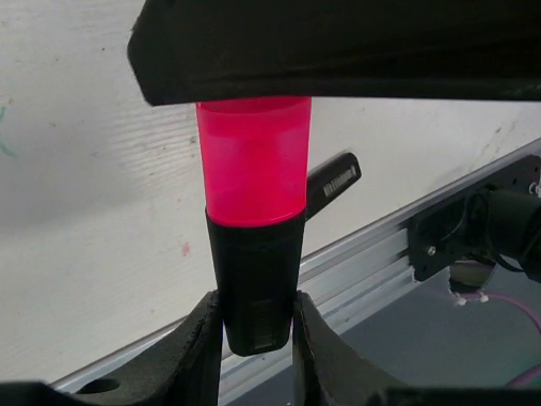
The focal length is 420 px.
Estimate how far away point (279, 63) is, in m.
0.073
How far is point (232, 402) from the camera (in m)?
0.333
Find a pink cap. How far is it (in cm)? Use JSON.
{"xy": [252, 139], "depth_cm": 9.3}
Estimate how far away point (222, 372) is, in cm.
31.7
